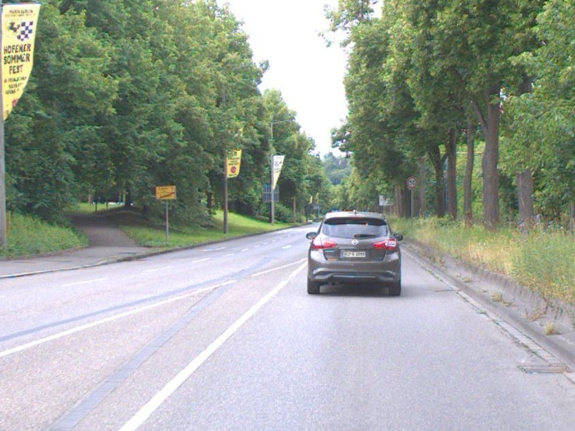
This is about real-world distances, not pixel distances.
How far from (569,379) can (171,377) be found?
3.77 metres

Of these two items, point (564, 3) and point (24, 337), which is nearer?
point (24, 337)

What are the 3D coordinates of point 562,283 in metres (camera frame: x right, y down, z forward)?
(3.67, 0.87, 14.58)

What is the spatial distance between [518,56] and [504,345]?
52.2 ft

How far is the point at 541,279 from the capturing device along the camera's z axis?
52.6 ft

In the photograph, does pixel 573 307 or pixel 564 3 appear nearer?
pixel 573 307

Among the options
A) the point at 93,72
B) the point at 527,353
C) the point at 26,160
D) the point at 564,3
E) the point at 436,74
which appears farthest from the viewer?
the point at 26,160

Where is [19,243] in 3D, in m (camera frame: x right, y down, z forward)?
(-8.92, 0.88, 38.08)

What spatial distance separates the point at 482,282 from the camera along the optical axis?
22.6 meters

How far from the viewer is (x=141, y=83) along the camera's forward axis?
51794 millimetres

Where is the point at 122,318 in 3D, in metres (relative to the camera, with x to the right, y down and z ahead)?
(-2.34, 1.40, 16.11)

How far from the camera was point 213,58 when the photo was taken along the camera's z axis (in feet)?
226

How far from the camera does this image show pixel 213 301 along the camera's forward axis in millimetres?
19160

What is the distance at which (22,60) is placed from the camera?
3640 centimetres

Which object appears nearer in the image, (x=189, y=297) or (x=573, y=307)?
(x=573, y=307)

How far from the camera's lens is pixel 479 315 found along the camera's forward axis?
55.6 ft

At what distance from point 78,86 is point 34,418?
106 feet

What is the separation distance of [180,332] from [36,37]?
24.2 metres

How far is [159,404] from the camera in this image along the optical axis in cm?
906

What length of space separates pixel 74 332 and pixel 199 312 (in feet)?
10.1

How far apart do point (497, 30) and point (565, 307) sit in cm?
1531

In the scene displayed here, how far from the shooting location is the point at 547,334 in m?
13.0

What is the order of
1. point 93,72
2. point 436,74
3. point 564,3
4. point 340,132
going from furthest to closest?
1. point 340,132
2. point 93,72
3. point 436,74
4. point 564,3
